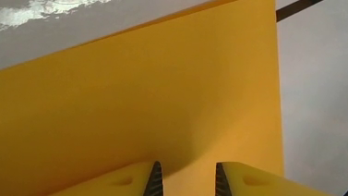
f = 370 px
Describe the move, relative to the hand, that would put the fingertips at the sheet at (x=111, y=107). (in inches) -> left: 0.7, up: 0.9, back: 0.0
